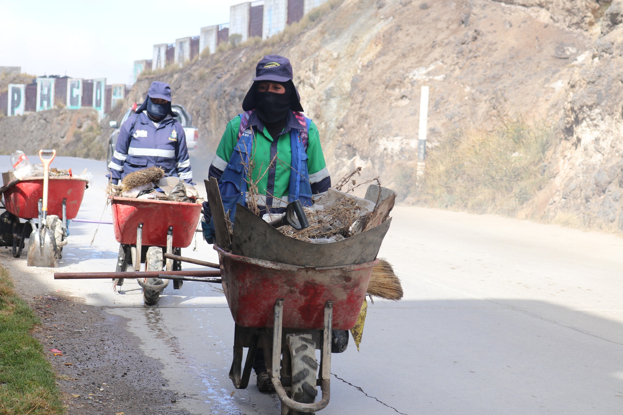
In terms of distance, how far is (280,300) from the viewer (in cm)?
324

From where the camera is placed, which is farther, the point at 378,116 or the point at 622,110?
the point at 378,116

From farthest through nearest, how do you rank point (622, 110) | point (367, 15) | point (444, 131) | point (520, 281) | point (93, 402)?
point (367, 15) > point (444, 131) > point (622, 110) > point (520, 281) > point (93, 402)

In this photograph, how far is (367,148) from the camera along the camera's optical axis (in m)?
25.5

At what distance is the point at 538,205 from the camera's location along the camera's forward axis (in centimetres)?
1667

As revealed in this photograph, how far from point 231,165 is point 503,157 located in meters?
15.6

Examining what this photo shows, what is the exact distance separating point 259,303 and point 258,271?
0.63 feet

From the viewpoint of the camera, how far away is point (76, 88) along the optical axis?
78.9 meters

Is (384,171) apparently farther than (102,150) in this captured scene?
No

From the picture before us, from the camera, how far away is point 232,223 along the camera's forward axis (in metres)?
3.63

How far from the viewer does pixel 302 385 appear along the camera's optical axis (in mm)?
3229

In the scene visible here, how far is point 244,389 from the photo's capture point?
4.17 metres

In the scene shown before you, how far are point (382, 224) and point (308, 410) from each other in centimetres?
98

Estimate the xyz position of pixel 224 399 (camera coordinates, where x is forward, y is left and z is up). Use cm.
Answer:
(401, 54, -119)

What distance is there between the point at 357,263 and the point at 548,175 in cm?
1559

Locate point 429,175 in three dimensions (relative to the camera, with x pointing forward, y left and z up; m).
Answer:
(20.22, -3.70, 1.01)

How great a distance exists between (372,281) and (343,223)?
91cm

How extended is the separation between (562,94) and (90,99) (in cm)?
6888

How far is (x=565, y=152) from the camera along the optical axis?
57.7 ft

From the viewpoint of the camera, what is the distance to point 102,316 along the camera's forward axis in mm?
5945

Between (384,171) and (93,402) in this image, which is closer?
(93,402)

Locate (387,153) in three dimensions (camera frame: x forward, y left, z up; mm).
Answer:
(23906, -2802, 2007)

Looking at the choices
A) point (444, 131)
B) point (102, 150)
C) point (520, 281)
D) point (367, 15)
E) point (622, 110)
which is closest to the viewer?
point (520, 281)
